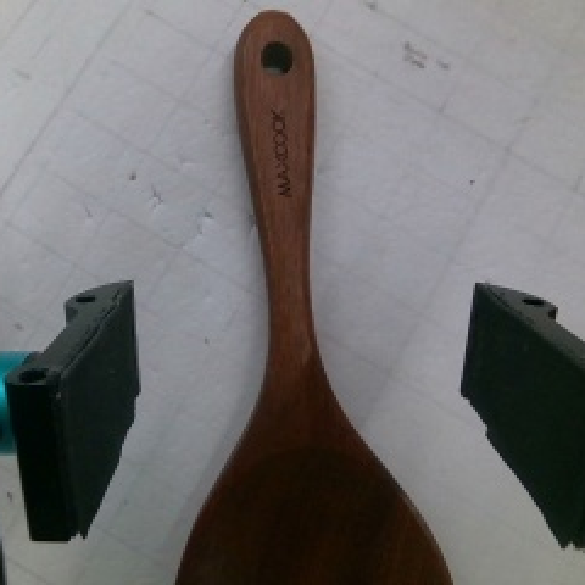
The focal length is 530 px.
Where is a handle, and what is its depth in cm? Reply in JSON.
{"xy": [274, 67], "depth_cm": 15.6}
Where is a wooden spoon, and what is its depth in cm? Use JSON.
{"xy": [310, 517], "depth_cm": 13.5}
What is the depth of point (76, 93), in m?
0.16
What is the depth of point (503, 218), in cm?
16.0
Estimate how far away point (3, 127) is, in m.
0.16
